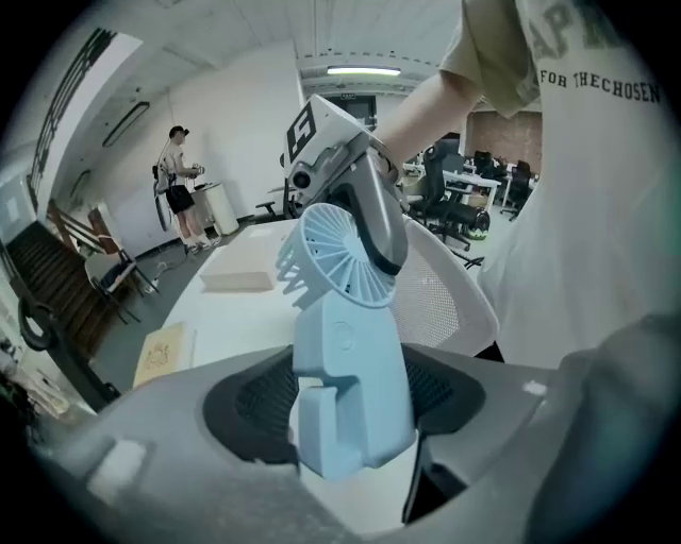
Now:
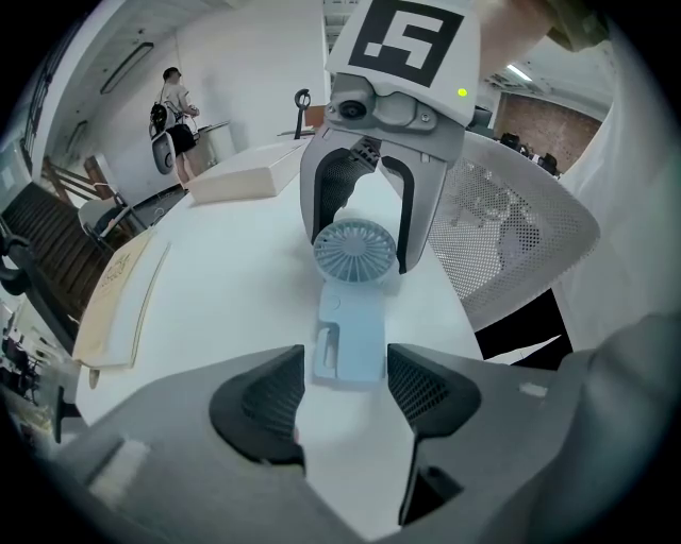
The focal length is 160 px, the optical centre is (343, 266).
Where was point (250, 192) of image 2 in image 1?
[252, 284]
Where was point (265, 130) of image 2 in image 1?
[256, 186]
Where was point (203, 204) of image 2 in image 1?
[213, 291]
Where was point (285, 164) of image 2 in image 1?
[276, 258]
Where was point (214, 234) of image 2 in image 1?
[231, 325]
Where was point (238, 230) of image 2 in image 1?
[249, 322]
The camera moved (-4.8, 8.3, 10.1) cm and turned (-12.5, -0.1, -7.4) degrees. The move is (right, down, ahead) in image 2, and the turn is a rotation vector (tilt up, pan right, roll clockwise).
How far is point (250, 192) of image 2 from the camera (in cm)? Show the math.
In image 1: (252, 284)
Lens distortion: too large to triangulate
Depth by eye ≈ 28.0 cm
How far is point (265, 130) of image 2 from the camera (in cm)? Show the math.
In image 1: (256, 186)
Lens distortion: too large to triangulate
Depth by eye ≈ 163.0 cm
